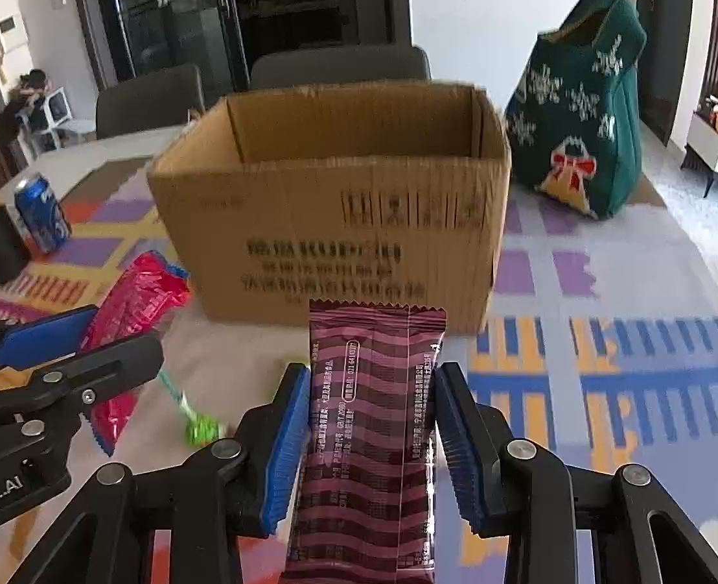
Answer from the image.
1. what is distance of the spot at <46, 378> to the camera
around 8.5 centimetres
2. Between the spot at <421, 539> and the spot at <571, 502>, which is at greater depth?
the spot at <421, 539>
3. Estimate how far from the lens the spot at <47, 239> is.
around 44.1 centimetres
4. So how far is the spot at <421, 539> from the spot at <455, 422>?
around 4.1 centimetres
5. What's the range from the camera to the spot at <619, 453>?
around 21.3 centimetres
6. How far off is the spot at <455, 422> from whoever took this picture?
around 9.3 centimetres
7. Please report the distance between the lens and the spot at <414, 124>.
around 32.2 centimetres
